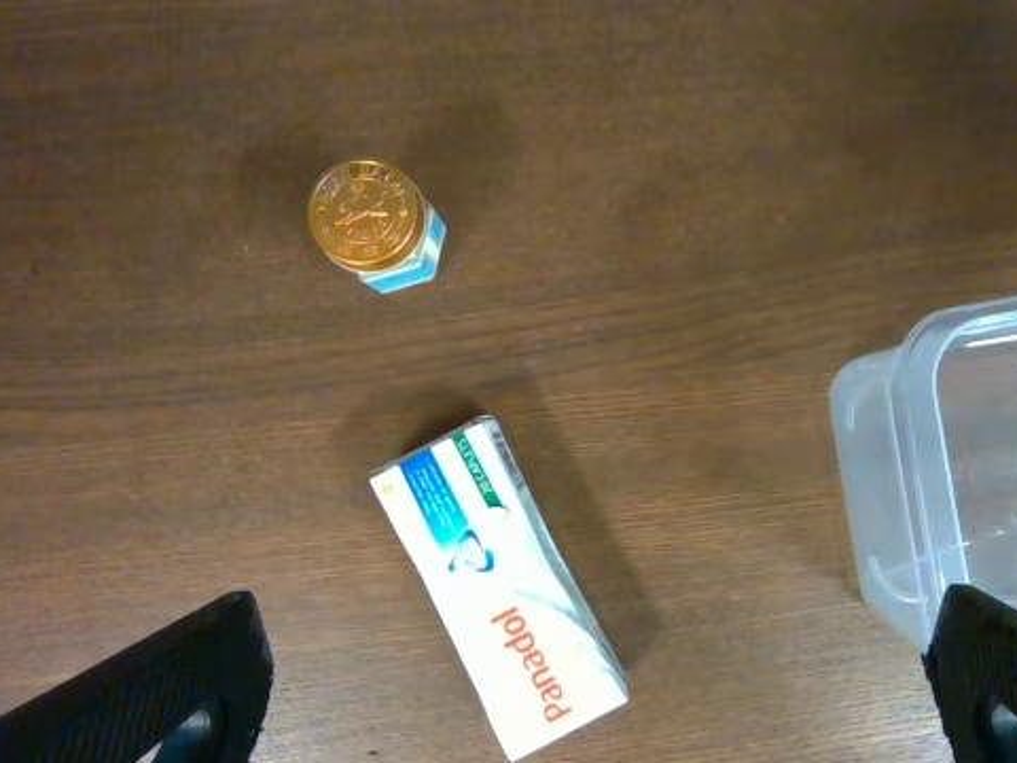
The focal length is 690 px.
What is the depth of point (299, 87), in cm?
29.5
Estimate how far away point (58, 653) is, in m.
0.279
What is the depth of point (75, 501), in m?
0.282
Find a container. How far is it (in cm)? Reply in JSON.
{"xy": [988, 414], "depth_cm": 29.6}
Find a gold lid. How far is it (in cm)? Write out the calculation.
Position in the image: (365, 208)
Edges: (308, 215), (424, 215)
Size in the image = 424 - 308 = 116 px
True size ≈ 4.0 cm
Depth = focal length × true size / size in the image = 690 × 4.0 / 116 = 23.8 cm
